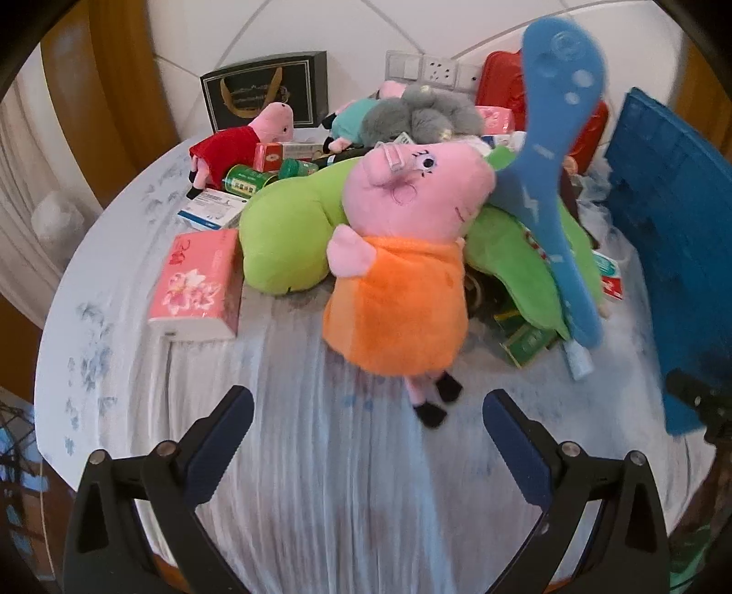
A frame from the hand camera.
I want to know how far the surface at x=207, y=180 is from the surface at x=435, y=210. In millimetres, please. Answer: 340 mm.
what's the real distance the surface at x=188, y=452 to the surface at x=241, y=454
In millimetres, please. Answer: 163 mm.
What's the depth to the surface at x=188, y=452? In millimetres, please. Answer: 63 mm.
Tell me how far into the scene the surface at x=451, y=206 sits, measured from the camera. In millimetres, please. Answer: 162 mm.
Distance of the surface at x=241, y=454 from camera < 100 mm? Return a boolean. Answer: False
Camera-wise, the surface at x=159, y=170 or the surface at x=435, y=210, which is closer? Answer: The surface at x=435, y=210.
